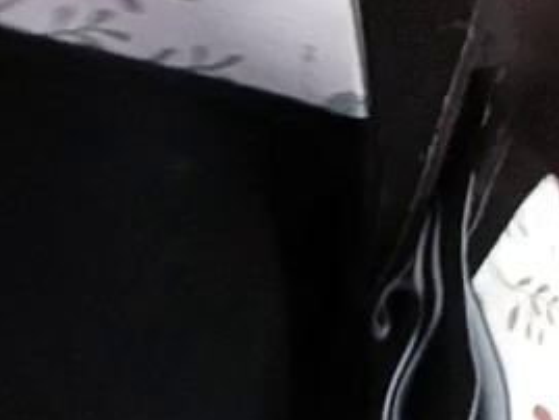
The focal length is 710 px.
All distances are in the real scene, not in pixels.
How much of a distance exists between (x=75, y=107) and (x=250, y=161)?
4.0 centimetres

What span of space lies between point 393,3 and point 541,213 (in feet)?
0.403

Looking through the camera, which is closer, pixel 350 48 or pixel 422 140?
pixel 422 140

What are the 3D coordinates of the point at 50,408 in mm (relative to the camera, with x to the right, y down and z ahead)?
(-42, 36, 121)

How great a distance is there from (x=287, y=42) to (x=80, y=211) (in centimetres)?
7.4

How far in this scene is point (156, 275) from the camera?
13.9 centimetres

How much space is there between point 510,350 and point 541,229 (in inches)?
1.62

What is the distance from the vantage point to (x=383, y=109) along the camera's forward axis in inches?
4.38

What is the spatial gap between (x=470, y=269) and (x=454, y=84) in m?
0.039

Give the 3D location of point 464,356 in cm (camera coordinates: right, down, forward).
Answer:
(3.1, 2.4, 11.4)

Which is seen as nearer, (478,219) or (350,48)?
(478,219)

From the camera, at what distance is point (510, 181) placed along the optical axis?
0.392 feet

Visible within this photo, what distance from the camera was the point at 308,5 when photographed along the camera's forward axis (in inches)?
7.37

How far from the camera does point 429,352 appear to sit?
0.383 ft

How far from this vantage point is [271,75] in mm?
173

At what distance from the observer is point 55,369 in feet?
0.407

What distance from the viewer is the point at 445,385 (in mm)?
113

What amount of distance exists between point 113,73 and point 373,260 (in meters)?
0.069

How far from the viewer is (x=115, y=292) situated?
134 mm

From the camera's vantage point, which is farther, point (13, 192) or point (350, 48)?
point (350, 48)

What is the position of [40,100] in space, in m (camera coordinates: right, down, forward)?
(-0.049, -0.023, 0.140)
